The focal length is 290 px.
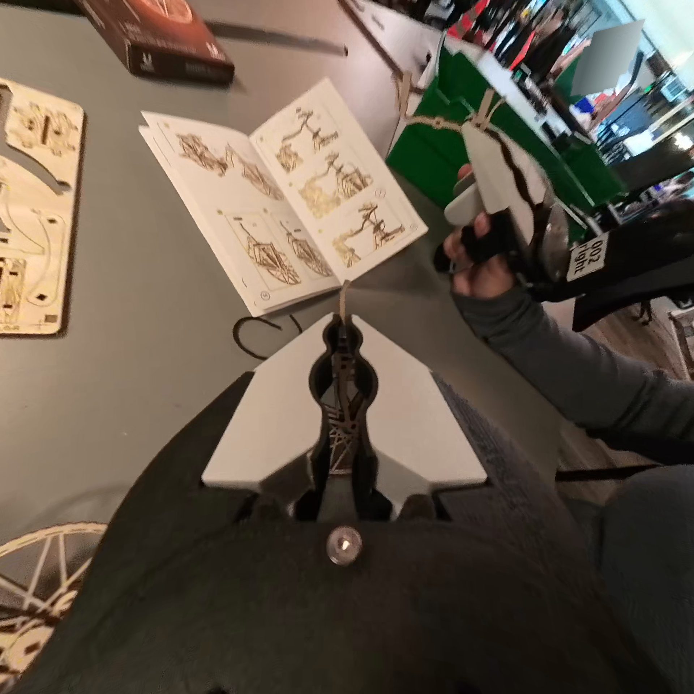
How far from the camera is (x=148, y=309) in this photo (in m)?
0.168

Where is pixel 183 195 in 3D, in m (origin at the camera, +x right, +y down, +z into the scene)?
(-0.116, -0.108, 0.207)

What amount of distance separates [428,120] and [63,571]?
1.008 feet

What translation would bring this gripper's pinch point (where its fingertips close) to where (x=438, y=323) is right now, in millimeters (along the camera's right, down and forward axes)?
(98, -10, 158)

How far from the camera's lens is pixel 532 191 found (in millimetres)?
238

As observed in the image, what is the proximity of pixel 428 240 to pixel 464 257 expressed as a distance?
89 mm

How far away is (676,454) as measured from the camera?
1.010 ft

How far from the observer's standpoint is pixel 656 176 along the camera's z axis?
1524 millimetres

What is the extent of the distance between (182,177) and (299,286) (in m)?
0.107

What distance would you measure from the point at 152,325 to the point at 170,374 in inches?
1.21

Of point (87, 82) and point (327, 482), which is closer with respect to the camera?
point (327, 482)

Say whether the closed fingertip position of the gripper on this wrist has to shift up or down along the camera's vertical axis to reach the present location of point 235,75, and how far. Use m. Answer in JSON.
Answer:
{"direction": "up", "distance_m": 0.259}

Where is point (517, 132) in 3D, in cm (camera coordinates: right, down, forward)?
(28.1, -35.3, 48.0)

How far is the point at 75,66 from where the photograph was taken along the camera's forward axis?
20.4cm

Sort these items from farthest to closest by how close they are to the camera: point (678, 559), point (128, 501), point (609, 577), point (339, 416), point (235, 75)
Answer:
1. point (235, 75)
2. point (609, 577)
3. point (678, 559)
4. point (339, 416)
5. point (128, 501)

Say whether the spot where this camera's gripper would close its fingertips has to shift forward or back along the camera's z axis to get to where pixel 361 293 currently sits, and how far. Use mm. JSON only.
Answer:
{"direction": "forward", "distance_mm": 113}

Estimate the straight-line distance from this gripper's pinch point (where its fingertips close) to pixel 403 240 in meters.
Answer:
0.133

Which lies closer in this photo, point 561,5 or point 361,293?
point 361,293

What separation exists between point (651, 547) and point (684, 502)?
0.042 meters

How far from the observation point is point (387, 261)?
30.4cm

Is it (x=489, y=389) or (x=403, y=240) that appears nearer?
(x=403, y=240)

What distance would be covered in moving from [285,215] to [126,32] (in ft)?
0.544

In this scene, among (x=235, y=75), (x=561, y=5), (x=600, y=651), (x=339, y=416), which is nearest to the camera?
(x=600, y=651)

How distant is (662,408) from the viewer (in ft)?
1.006

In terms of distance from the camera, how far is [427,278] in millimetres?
332

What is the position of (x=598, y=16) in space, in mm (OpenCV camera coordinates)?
(3350, -4410, 3880)

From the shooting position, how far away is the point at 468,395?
289mm
